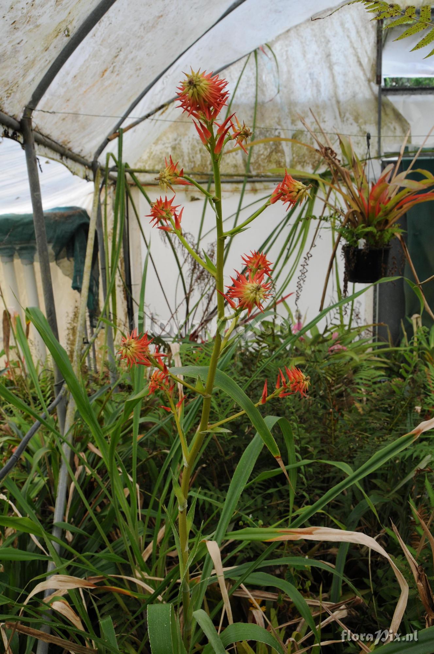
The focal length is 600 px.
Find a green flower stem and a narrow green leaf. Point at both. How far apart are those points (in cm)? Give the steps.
Green flower stem: at (209, 384), depth: about 124.9 cm
Narrow green leaf: at (237, 398), depth: about 122.0 cm
Gap in the image plane: about 6.2 cm
Depth gap = 124.9 - 122.0 = 2.9 cm
Distance = sqrt(gap in the image plane^2 + depth gap^2) = sqrt(6.2^2 + 2.9^2) = 6.8 cm
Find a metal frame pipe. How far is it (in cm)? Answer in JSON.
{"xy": [41, 246], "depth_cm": 256.2}
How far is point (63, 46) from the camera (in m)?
2.489
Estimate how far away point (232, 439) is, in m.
2.227
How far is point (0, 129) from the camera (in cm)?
241.3
